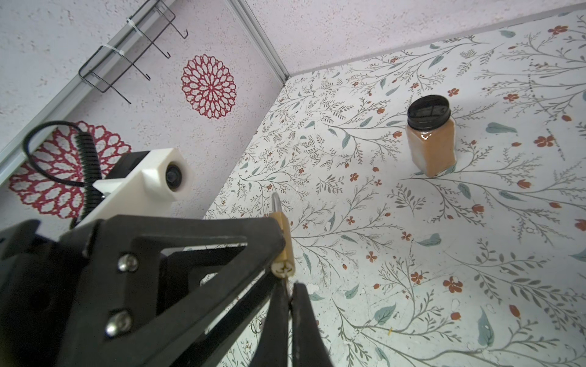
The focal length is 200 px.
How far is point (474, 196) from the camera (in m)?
0.26
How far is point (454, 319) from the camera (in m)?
0.22
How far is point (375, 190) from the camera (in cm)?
34.2
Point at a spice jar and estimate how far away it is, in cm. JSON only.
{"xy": [430, 121], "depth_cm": 23.4}
